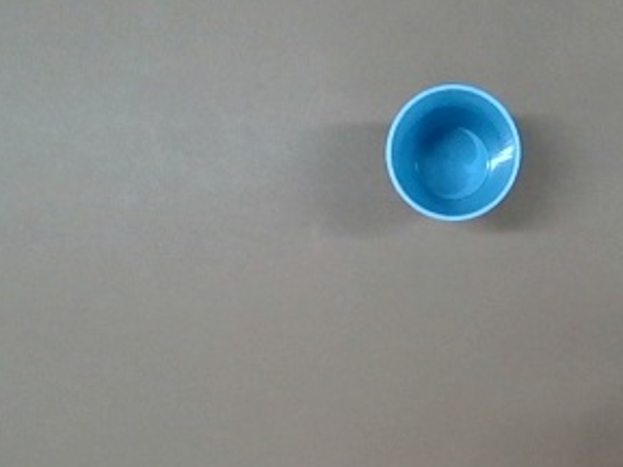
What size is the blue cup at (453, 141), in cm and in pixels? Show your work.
Actual span ≈ 9.1 cm
Edge pixels: (453, 85), (453, 219)
Span in pixels = 219 - 85 = 134 px
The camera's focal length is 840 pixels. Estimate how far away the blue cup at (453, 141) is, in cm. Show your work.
Depth = focal length · actual span / span in pixels = 840 · 9.1 / 134 = 57.0 cm
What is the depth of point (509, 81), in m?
0.608
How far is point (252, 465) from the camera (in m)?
0.662
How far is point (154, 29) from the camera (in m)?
0.612
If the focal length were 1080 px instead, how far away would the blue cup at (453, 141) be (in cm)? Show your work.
Depth = focal length · actual span / span in pixels = 1080 · 9.1 / 134 = 73.3 cm
